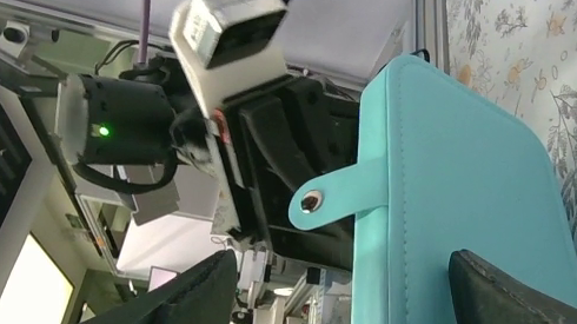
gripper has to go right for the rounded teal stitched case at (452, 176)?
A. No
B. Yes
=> B
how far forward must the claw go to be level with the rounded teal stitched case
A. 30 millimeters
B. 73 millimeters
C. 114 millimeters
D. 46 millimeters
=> D
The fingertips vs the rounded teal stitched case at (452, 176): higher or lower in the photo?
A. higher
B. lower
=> B
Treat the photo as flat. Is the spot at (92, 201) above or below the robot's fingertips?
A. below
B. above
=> B
